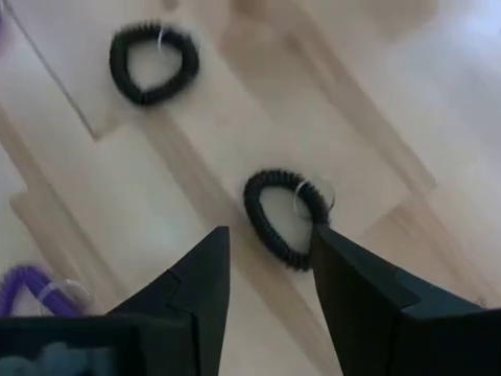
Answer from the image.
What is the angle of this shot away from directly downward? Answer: around 9 deg
